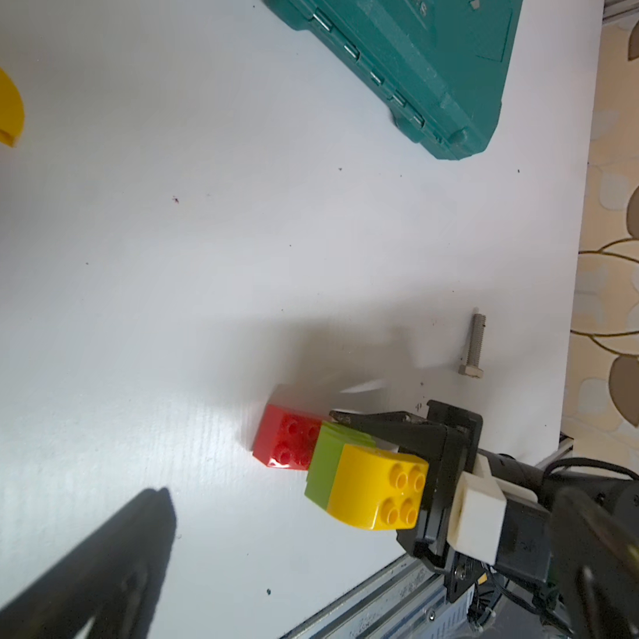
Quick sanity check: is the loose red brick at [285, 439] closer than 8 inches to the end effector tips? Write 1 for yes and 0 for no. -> 1
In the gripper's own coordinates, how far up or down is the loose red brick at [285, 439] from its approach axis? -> down: 4.0 inches
